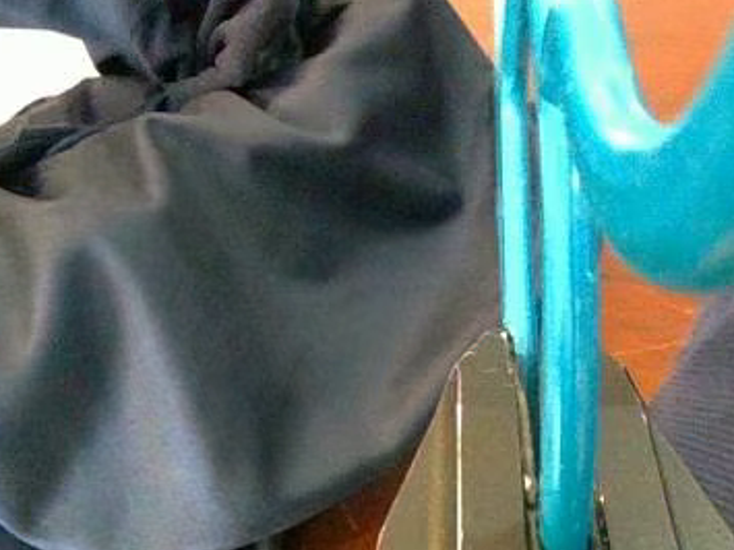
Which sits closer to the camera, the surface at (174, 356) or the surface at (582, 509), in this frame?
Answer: That would be the surface at (582, 509).
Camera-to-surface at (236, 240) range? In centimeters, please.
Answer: Estimated at 27.4 centimetres.
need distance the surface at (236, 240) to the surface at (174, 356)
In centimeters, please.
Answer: About 4.4 centimetres, straight-line.
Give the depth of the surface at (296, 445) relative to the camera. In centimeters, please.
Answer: I'd estimate 25.5 centimetres.
